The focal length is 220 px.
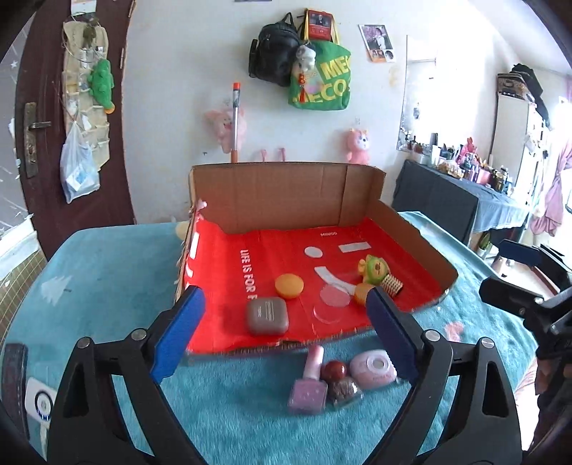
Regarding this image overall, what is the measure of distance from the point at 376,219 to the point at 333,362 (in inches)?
12.66

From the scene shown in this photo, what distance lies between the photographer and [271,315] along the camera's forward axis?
0.238m

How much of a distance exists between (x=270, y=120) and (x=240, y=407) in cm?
122.1

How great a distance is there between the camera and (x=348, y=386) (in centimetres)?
16.1

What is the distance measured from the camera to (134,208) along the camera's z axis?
121.6 cm

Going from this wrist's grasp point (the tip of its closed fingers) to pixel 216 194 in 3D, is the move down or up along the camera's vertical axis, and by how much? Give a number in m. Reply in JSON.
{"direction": "up", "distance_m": 0.093}

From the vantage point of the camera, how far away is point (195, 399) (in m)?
0.154

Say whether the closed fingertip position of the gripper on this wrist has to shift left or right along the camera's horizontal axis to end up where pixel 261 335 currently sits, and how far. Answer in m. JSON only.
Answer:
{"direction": "left", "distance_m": 0.025}

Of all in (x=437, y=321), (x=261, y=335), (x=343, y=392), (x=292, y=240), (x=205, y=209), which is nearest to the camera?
(x=343, y=392)

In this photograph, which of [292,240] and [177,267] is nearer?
[177,267]

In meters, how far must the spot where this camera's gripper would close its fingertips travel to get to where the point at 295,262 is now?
0.222

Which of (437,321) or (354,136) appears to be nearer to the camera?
(437,321)

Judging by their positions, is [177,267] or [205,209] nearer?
[177,267]

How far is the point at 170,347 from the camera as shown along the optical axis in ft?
0.226

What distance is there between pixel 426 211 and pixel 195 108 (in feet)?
4.830

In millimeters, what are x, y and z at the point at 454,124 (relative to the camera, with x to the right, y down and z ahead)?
(1386, -845, 1241)

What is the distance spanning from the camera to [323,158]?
1.265 metres

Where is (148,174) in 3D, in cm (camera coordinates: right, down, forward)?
(-82.3, -32.8, 113.1)

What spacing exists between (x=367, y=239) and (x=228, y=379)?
0.360 m

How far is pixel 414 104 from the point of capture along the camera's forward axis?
1.148 metres

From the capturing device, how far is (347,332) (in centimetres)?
19.9

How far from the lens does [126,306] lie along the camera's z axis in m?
0.236

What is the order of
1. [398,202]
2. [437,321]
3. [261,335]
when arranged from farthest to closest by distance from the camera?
[398,202]
[437,321]
[261,335]

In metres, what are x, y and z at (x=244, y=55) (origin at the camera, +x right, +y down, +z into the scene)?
(-0.210, -0.913, 0.894)

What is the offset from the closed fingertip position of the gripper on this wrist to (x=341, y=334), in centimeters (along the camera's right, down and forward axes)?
(5.8, 7.2, 6.7)

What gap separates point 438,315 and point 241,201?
1.256 feet

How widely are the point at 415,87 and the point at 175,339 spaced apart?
67.44 inches
